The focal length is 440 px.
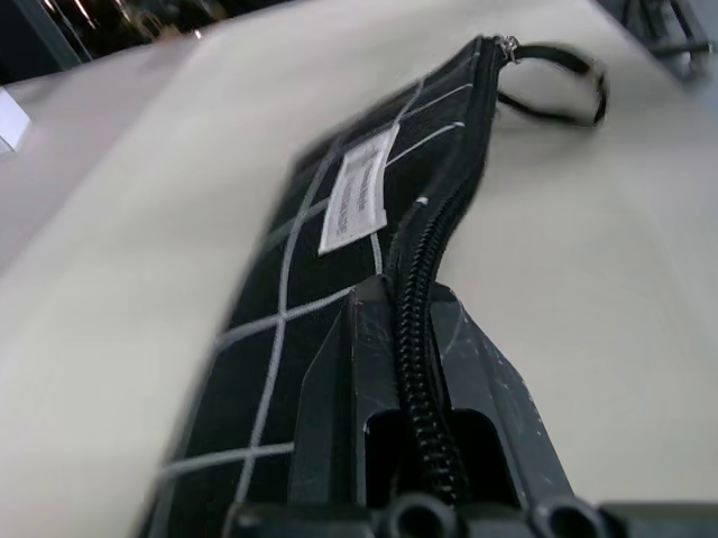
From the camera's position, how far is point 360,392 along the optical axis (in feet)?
0.208

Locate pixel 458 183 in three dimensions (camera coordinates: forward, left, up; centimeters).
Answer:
(10.2, -2.3, 2.0)

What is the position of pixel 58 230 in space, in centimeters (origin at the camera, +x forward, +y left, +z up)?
(32.7, 22.4, 2.9)

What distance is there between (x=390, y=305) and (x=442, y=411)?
2.1cm

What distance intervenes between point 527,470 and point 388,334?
0.028 m

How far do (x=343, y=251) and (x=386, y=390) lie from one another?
0.270 feet

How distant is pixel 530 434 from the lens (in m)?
0.061

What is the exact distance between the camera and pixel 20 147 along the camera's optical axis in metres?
0.494

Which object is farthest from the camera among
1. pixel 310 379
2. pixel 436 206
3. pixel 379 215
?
pixel 379 215

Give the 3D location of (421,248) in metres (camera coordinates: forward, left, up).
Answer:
(0.084, -0.012, 0.004)

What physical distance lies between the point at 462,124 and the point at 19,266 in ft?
1.058

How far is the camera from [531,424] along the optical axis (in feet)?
0.203

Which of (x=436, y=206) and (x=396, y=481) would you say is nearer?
(x=396, y=481)

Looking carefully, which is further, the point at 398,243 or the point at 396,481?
the point at 398,243

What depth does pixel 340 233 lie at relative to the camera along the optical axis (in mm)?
151

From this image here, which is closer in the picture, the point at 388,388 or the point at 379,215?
the point at 388,388

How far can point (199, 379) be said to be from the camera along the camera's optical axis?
0.181 m

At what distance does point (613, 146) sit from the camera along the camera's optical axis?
0.212 metres

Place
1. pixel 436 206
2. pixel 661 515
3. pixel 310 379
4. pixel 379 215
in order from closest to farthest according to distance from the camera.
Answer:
pixel 661 515
pixel 310 379
pixel 436 206
pixel 379 215

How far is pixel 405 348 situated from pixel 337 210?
105 millimetres

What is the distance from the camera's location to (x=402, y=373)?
65mm

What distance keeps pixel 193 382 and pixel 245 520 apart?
144mm

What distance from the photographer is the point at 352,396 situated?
64 millimetres
